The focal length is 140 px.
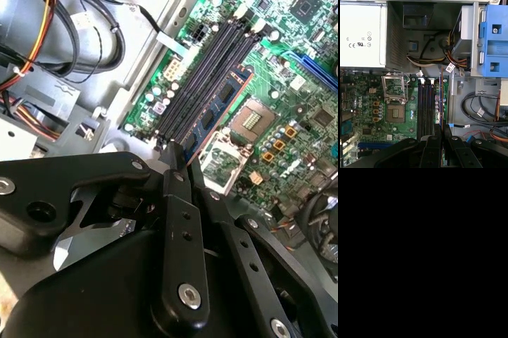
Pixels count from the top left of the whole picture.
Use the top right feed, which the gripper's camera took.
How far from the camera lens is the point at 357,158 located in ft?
1.070

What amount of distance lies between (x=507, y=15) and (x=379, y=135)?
1.094 ft

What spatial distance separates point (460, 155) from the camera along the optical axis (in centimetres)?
8.5

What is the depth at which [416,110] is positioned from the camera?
1.048ft

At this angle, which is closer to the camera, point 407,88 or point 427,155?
point 427,155

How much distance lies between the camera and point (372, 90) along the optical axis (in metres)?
0.315

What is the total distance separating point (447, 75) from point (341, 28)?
0.716 ft

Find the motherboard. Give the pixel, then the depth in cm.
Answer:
(372, 115), 32.7 cm

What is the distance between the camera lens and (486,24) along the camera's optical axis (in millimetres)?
154

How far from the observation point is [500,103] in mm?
163

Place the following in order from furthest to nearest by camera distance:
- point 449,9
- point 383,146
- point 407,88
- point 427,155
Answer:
point 383,146 → point 407,88 → point 449,9 → point 427,155

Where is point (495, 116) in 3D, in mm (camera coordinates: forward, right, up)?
(269, 145, -66)

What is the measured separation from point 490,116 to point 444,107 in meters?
0.103

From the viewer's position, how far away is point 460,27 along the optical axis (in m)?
0.173

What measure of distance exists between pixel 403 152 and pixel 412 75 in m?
0.238

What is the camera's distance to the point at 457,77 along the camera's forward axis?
0.987 feet

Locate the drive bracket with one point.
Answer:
(501,39)

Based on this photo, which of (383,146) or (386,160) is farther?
(383,146)

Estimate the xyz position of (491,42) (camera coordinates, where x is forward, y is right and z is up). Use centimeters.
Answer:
(15.7, 7.9, 4.8)
